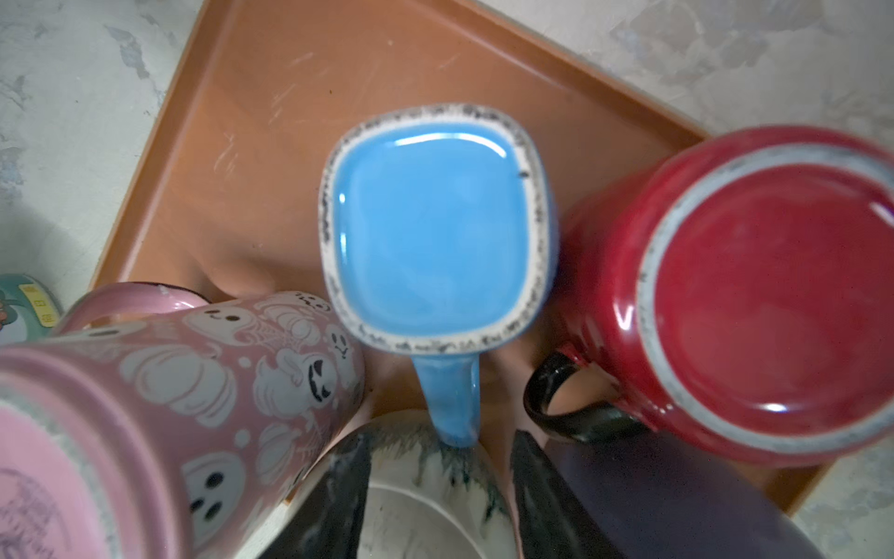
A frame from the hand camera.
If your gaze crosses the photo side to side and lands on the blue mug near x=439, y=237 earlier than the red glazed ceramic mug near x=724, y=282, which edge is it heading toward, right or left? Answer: right
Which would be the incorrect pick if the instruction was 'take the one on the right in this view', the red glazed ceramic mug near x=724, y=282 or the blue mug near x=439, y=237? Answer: the blue mug
